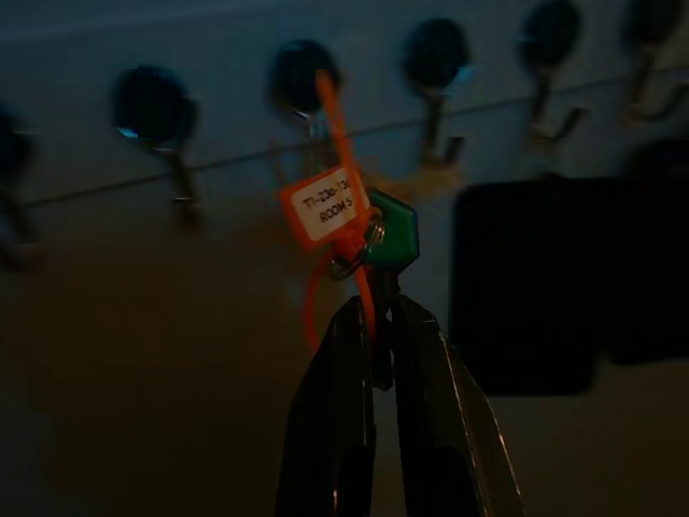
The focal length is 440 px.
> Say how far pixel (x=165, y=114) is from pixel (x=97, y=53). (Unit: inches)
Roughly 0.9 inches.
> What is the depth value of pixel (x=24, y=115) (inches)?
About 4.7 inches from the camera.
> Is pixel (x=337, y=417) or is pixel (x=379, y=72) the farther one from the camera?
That's pixel (x=379, y=72).
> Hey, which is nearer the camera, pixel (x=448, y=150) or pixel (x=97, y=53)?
Pretty sure it's pixel (x=97, y=53).
